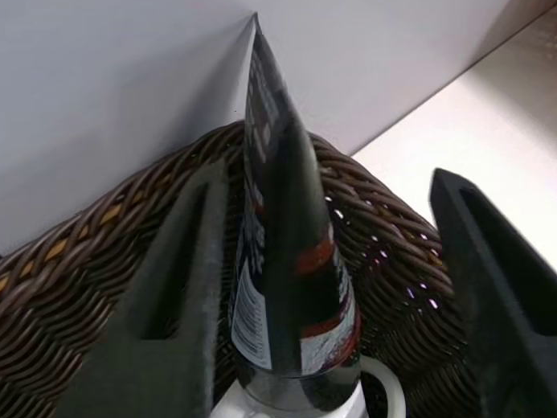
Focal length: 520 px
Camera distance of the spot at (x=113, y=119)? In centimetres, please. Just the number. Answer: 15.9
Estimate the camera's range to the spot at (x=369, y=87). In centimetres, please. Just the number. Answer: 26.8
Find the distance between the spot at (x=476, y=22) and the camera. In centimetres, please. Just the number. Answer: 30.4
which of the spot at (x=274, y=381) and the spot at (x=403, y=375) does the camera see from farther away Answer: spot at (x=403, y=375)
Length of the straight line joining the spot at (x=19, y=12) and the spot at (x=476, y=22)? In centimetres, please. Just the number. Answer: 26.7
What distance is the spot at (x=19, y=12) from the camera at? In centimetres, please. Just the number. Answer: 11.6
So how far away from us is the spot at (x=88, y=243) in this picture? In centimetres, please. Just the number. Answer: 17.2
